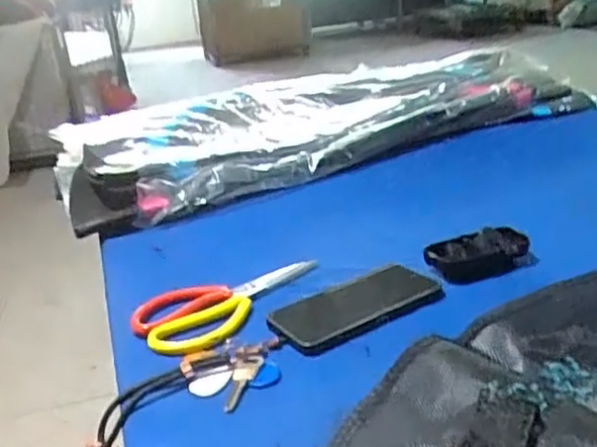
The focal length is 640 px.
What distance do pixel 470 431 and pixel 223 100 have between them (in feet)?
3.820

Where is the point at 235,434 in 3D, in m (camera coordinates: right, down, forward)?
(-0.052, 0.173, 0.526)

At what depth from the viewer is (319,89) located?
1.507 metres

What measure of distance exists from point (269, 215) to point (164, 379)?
1.509ft

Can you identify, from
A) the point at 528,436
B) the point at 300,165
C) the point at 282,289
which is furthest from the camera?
the point at 300,165

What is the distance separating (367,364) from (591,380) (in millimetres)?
179

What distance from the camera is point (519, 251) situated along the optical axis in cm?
68.3

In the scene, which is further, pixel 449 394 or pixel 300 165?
pixel 300 165

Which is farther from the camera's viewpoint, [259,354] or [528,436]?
[259,354]

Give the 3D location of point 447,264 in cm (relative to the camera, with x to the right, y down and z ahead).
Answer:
(15.8, 4.3, 67.8)

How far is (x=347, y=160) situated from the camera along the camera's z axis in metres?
1.053

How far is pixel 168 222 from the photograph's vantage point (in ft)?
3.033

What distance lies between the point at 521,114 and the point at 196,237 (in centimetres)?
69.0

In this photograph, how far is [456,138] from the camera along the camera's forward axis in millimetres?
1184

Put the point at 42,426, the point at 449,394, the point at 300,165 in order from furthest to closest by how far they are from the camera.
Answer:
the point at 42,426, the point at 300,165, the point at 449,394

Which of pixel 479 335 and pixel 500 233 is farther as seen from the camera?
pixel 500 233

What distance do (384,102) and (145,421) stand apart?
0.961m

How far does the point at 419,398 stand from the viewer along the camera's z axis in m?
0.465

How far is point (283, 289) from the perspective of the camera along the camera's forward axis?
0.686m

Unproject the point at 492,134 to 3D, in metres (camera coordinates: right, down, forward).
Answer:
(0.367, -0.168, 1.215)

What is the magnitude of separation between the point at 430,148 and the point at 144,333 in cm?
68.1

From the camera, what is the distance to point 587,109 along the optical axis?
1.287 metres

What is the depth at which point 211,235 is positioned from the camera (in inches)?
37.23
